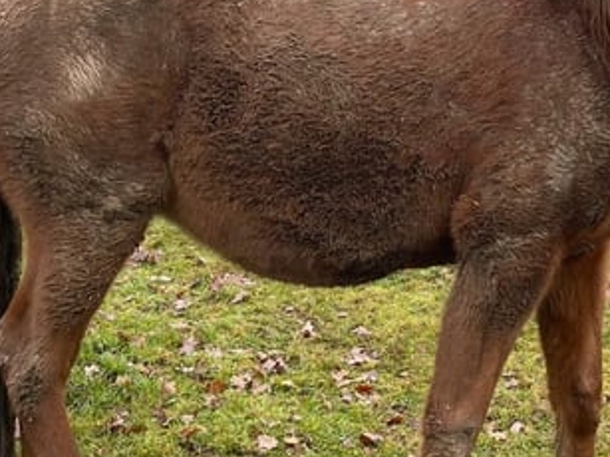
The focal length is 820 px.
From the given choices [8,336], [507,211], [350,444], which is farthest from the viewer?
[350,444]

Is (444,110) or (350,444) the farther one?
(350,444)

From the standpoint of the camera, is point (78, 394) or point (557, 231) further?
point (78, 394)

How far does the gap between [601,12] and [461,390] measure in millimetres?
1320

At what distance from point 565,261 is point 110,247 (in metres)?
1.59

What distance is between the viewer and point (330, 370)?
4803 mm

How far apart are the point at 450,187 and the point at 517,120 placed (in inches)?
12.3

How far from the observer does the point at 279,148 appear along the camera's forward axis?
2701 mm

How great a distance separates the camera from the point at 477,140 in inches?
101

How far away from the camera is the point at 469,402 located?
275 cm

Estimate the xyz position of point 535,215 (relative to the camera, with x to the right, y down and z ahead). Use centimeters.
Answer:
(73, -4, 254)

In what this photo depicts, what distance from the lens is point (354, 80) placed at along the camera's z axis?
264 cm

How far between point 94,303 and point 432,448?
1.25 metres

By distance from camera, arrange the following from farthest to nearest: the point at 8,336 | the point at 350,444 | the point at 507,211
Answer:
1. the point at 350,444
2. the point at 8,336
3. the point at 507,211

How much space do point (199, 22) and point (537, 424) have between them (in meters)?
2.70

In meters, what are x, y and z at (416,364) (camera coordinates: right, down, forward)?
(0.66, 0.77, 4.83)

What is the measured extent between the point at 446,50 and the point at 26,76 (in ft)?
4.50

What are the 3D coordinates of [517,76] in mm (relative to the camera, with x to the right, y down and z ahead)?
(682, -486, 2531)

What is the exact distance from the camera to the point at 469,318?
268 cm

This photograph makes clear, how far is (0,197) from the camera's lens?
10.4ft

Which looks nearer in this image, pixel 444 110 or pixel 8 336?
pixel 444 110

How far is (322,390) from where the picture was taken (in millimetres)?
4592

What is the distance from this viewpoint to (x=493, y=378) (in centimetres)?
276
